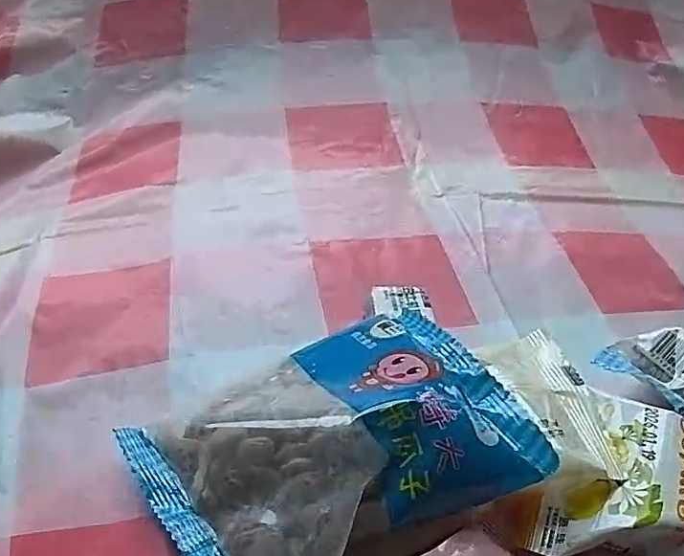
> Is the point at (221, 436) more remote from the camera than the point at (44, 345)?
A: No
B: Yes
A
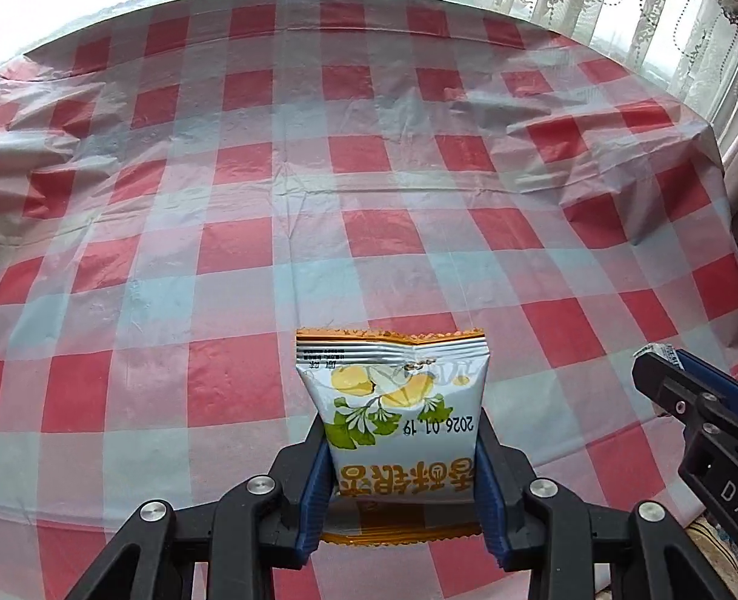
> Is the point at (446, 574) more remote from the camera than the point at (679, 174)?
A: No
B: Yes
A
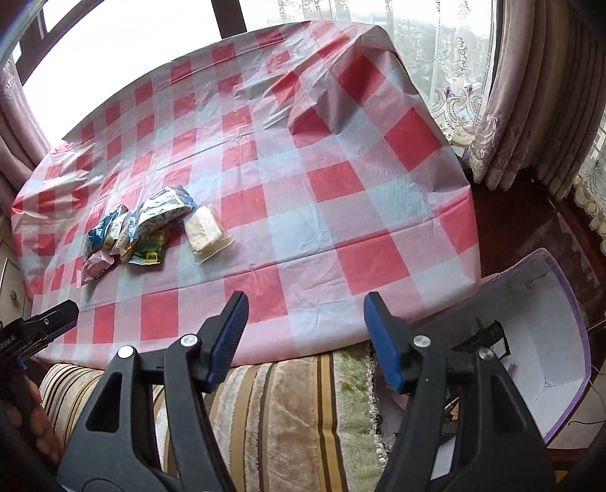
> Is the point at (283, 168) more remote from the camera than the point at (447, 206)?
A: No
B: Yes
B
